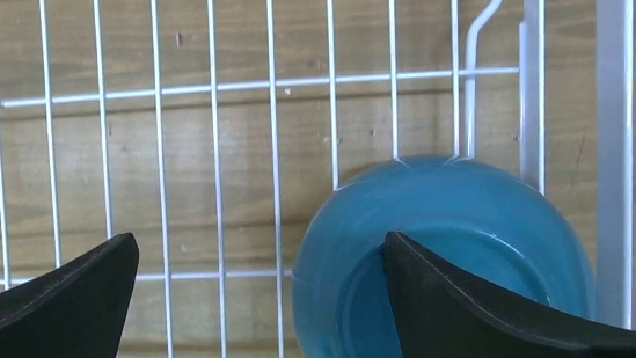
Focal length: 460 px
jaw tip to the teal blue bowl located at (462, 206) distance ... 6.8 cm
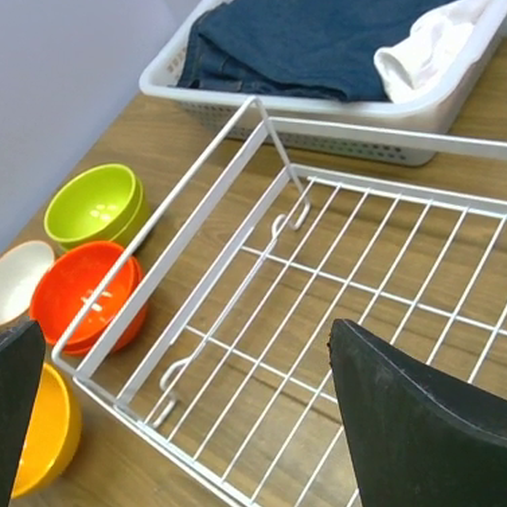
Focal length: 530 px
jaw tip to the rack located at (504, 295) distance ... 31.8 cm
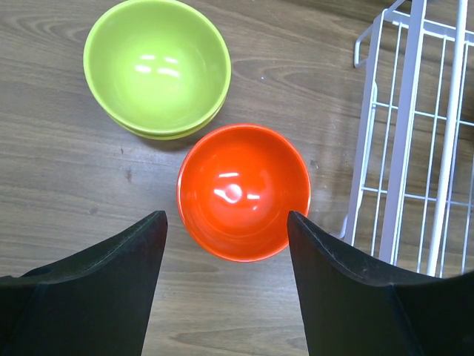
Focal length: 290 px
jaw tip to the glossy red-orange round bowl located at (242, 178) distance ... 12.1 cm
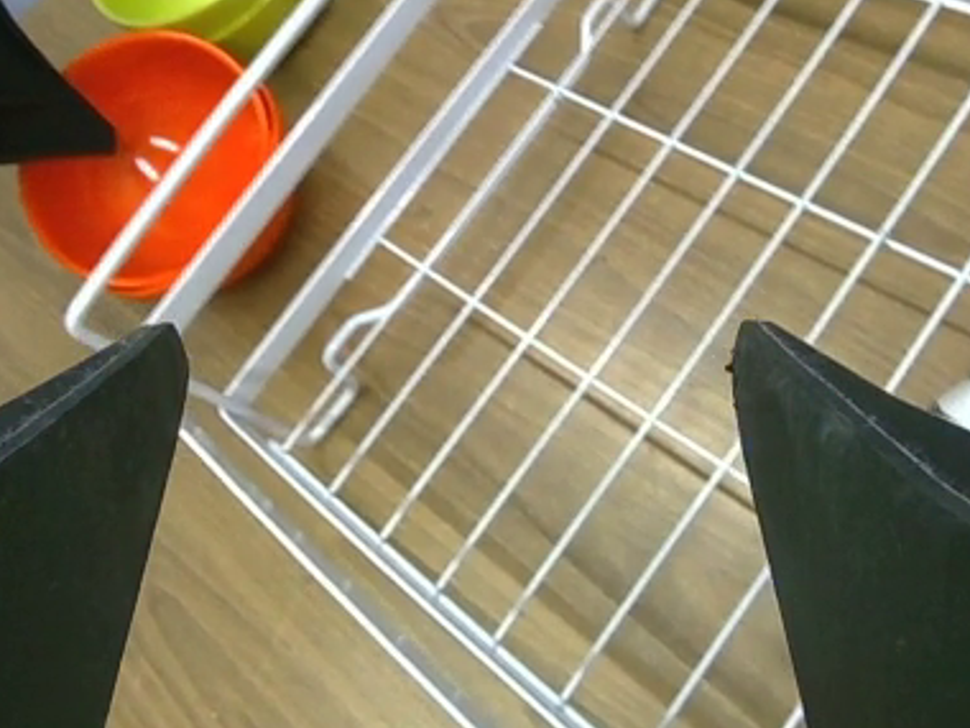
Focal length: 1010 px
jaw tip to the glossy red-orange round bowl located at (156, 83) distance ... 34.8 cm
